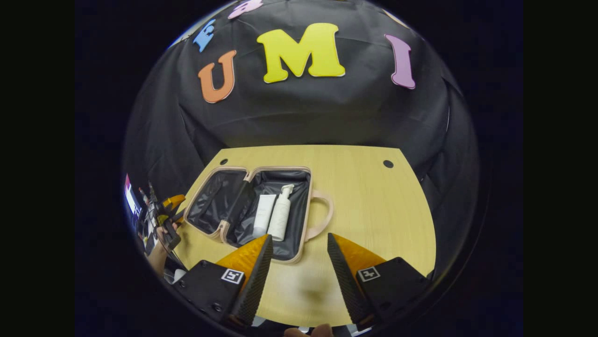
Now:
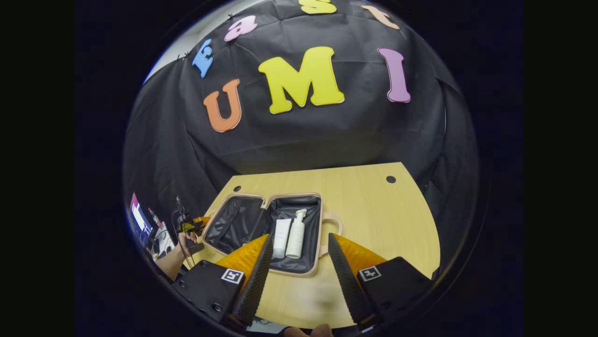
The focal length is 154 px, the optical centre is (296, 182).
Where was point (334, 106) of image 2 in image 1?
[333, 79]
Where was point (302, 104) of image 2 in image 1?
[298, 74]
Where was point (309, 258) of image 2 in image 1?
[294, 242]
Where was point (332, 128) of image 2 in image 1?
[329, 103]
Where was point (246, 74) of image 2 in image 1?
[244, 46]
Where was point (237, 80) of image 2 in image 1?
[234, 51]
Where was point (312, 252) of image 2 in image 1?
[297, 234]
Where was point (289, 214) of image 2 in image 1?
[274, 189]
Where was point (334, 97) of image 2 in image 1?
[334, 69]
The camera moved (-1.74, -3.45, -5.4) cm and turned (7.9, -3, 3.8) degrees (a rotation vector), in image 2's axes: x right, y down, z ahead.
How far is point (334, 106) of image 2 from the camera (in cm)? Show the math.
Match in image 1: (333, 79)
Lens distortion: too large to triangulate
Depth ≈ 63.1 cm
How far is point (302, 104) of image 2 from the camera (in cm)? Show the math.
Match in image 1: (298, 74)
Lens distortion: too large to triangulate
Depth ≈ 65.6 cm
